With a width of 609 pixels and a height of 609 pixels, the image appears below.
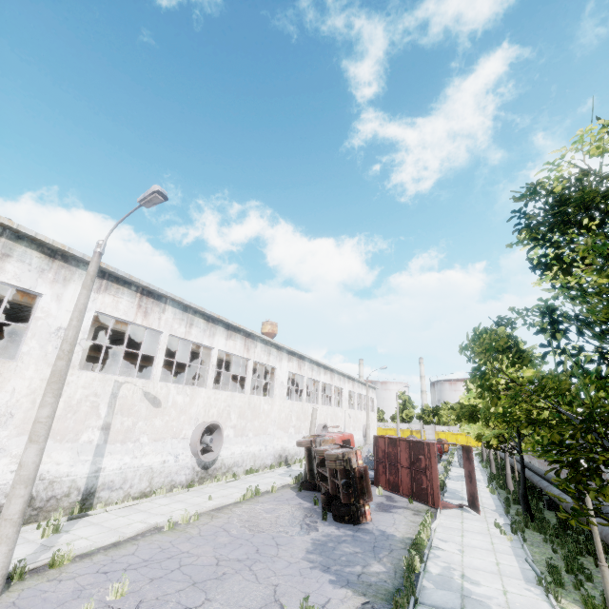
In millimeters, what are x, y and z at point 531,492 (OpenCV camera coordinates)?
(14685, 12161, 19703)

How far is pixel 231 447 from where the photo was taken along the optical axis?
20578 millimetres

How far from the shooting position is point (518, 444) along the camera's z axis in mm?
15273

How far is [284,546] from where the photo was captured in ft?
33.3

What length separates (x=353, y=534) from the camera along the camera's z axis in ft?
38.0

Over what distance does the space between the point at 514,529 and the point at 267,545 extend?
1025 cm

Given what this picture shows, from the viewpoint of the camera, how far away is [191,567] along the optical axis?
845cm

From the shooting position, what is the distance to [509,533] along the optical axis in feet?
41.6

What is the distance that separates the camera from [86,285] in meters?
9.07

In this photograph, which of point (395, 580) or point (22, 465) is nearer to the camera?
point (22, 465)

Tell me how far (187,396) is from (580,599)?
1716 centimetres

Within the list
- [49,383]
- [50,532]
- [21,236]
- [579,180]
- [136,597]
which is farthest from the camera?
[21,236]

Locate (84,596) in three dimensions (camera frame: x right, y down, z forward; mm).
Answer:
(-5013, 6637, 6930)

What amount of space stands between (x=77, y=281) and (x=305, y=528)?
13847 millimetres

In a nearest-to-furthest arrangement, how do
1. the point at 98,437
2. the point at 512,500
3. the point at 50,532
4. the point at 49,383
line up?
the point at 49,383
the point at 50,532
the point at 98,437
the point at 512,500

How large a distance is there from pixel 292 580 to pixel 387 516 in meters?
7.65

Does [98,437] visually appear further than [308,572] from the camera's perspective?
Yes

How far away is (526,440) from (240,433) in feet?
65.1

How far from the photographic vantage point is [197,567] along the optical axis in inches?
333

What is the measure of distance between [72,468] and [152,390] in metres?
4.36

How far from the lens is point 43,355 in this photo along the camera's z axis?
460 inches

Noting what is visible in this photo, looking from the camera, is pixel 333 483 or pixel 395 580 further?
pixel 333 483

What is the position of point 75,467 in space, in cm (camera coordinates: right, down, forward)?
(-921, 657, 1225)
